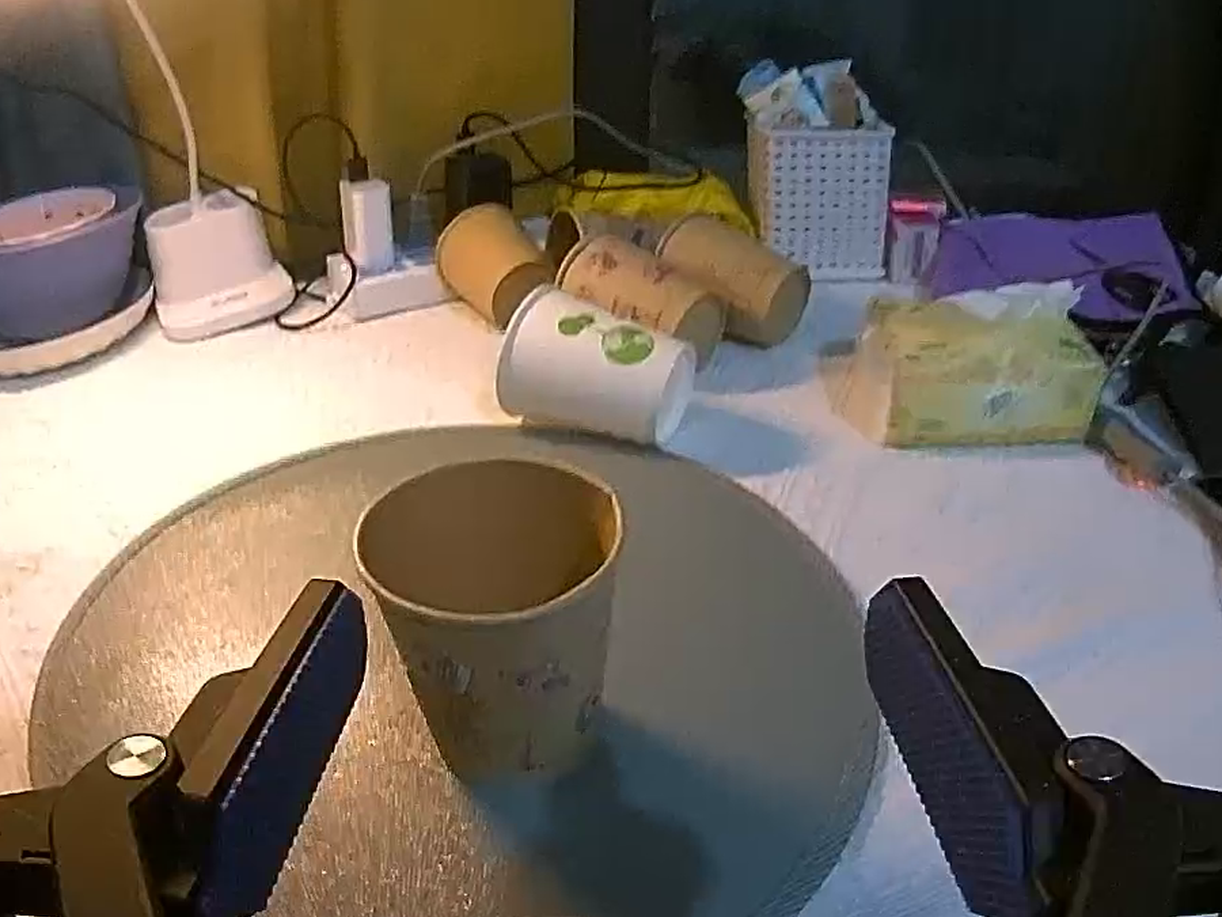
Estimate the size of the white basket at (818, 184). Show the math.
Actual size: about 11.3 cm
Edges: (819, 279), (821, 129)
Size in the image = sqrt((821 - 819)^2 + (279 - 129)^2) = 150 px
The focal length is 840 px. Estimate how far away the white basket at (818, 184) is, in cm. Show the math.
Distance from the camera = focal length * actual size / size in the image = 840 * 11.3 / 150 = 63.3 cm
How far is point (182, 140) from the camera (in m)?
0.552
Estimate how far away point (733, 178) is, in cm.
70.5
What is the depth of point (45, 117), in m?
0.541
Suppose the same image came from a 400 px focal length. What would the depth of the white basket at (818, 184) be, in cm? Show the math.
Distance from the camera = focal length * actual size / size in the image = 400 * 11.3 / 150 = 30.1 cm
